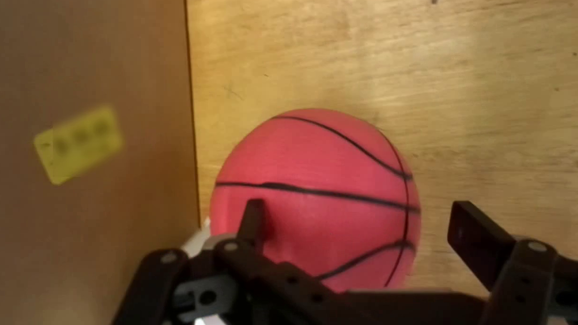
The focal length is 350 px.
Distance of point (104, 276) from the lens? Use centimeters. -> 19.5
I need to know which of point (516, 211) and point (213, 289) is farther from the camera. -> point (516, 211)
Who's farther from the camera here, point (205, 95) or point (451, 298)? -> point (205, 95)
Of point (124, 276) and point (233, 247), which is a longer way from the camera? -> point (124, 276)
